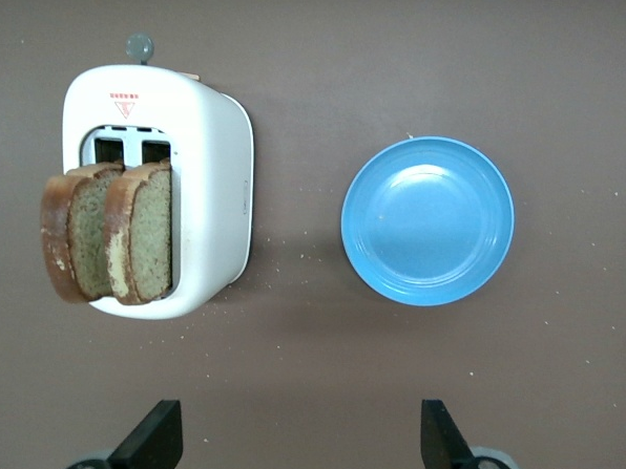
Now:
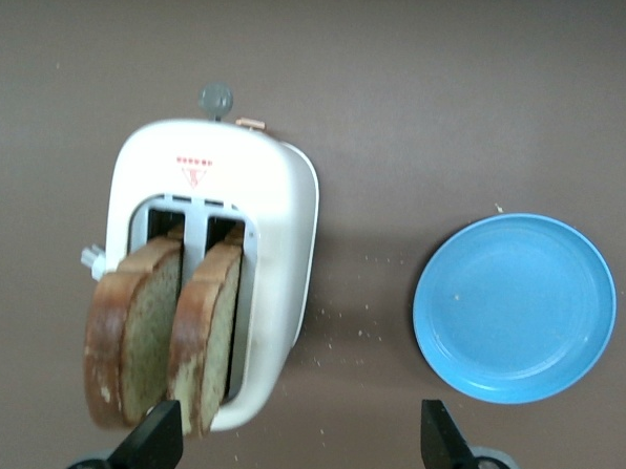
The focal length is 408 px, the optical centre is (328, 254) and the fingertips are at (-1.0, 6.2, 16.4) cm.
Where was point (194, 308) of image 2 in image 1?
[119, 193]
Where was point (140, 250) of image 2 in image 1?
[85, 166]
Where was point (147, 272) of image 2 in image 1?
[88, 177]
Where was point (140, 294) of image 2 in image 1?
[82, 192]
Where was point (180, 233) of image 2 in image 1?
[122, 159]
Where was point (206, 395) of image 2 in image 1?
[140, 268]
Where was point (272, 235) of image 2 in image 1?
[192, 151]
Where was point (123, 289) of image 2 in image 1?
[66, 185]
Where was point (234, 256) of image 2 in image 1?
[161, 168]
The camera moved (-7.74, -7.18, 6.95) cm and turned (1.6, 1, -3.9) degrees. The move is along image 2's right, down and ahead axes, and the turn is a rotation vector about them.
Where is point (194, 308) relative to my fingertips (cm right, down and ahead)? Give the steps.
In image 1: (119, 193)
Lens distortion: small
Without the rotation = (119, 193) rotated by (-1.6, -1, 3.9) degrees = (115, 190)
Disparity in y = 190 − 308 = -118 px
Pixels from centre = 190 − 254 = -64 px
Depth = (focal length × move down − pixels from centre × move ahead) ÷ disparity = (408 × (-7.18) − (-64) × 6.95) ÷ (-118) = (-2929.44 − (-444.8)) ÷ (-118) = -2484.64 ÷ (-118) = 21.1 cm
Right of the camera = (x − centre x) × depth ÷ focal length = (194 − 328) × 21.1 ÷ 408 = -6.9 cm
Down from the camera = (y − centre y) × depth ÷ focal length = (308 − 254) × 21.1 ÷ 408 = 2.8 cm
From the fingertips = (right, down, depth) − fingertips = (-6.9, 2.8, 21.1) − (-1.0, 6.2, 16.4) = (-5.9, -3.4, 4.7) cm
If I closed now, would that point be between the fingertips? no
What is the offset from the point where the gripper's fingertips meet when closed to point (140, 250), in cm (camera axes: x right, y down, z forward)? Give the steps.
In image 1: (85, 166)
Lens distortion: small
Without the rotation = (85, 166) rotated by (-1.6, -1, 3.9) degrees = (83, 160)
Disparity in y = 160 − 250 = -90 px
Pixels from centre = 160 − 254 = -94 px
Depth = (focal length × move down − pixels from centre × move ahead) ÷ disparity = (408 × (-7.18) − (-94) × 6.95) ÷ (-90) = (-2929.44 − (-653.3)) ÷ (-90) = -2276.14 ÷ (-90) = 25.3 cm
Right of the camera = (x − centre x) × depth ÷ focal length = (140 − 328) × 25.3 ÷ 408 = -11.7 cm
Down from the camera = (y − centre y) × depth ÷ focal length = (250 − 254) × 25.3 ÷ 408 = -0.2 cm
From the fingertips = (right, down, depth) − fingertips = (-11.7, -0.2, 25.3) − (-1.0, 6.2, 16.4) = (-10.7, -6.4, 8.9) cm
If I closed now, would that point be between the fingertips? no
